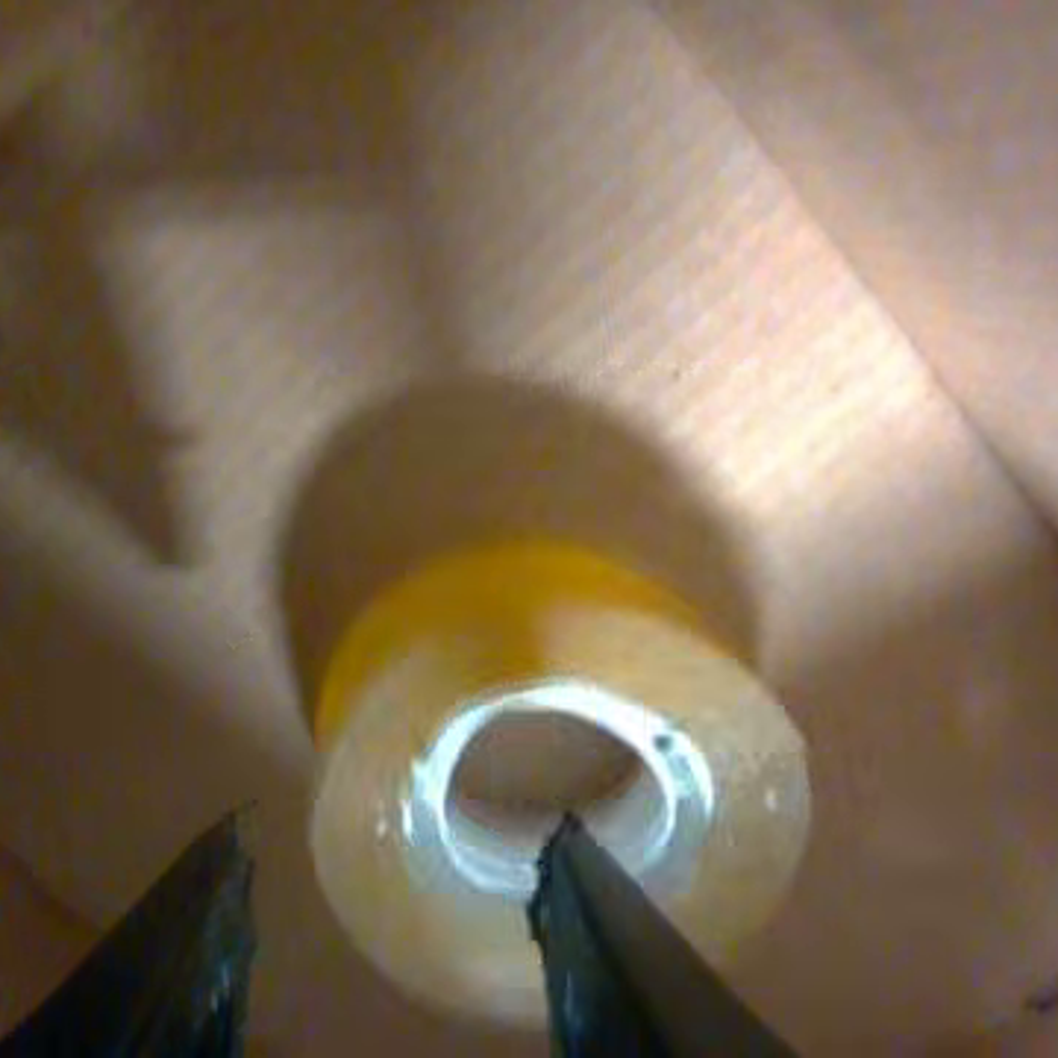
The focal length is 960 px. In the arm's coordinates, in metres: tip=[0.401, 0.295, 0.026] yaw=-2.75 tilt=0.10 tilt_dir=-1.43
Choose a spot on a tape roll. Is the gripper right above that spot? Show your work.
Tape roll: at (562, 792)
Going straight down, the gripper lands at: (396, 811)
Offset right in the picture ≈ 0.022 m
Offset up in the picture ≈ -0.011 m
Picture right, in the arm's axes = (cos(yaw), sin(yaw)) = (cos(-2.75), sin(-2.75)) = (-0.924, -0.382)
Picture up, in the arm's axes = (-sin(yaw), cos(yaw)) = (0.382, -0.924)
Move = offset right * picture right + offset up * picture up = 0.022 * (-0.924, -0.382) + (-0.011) * (0.382, -0.924) = (-0.025, 0.002) m
Target = tip + move = (0.401, 0.295) + (-0.025, 0.002) = (0.376, 0.297) m
Length of the move = sqrt((-0.025)^2 + 0.002^2) = 0.025 m
Lined up (within 0.02 m)? 0.025 >= 0.02, so no
